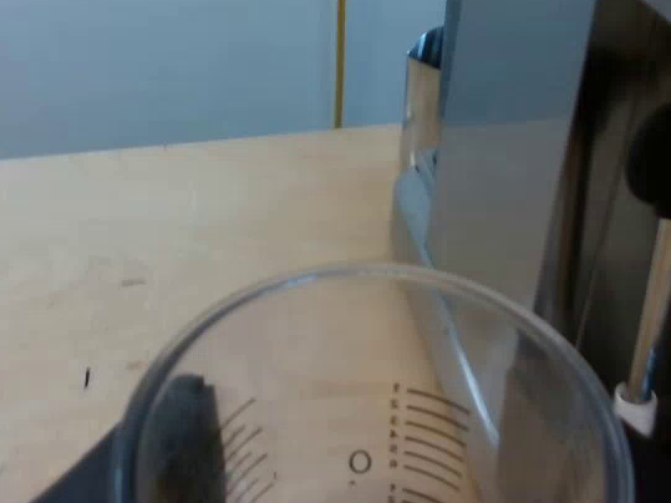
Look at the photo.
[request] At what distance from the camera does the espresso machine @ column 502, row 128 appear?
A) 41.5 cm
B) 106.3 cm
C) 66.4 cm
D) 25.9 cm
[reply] D) 25.9 cm
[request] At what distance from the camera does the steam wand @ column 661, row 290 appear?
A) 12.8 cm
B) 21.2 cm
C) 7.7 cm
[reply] B) 21.2 cm
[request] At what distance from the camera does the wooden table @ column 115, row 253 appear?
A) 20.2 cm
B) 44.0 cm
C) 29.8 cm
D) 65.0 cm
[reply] B) 44.0 cm
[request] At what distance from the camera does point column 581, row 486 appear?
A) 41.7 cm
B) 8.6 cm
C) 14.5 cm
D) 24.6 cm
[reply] B) 8.6 cm
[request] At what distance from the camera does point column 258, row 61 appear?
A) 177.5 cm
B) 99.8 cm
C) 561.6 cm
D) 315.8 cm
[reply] B) 99.8 cm
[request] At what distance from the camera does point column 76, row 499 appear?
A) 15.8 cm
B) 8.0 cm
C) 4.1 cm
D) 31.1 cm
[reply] B) 8.0 cm
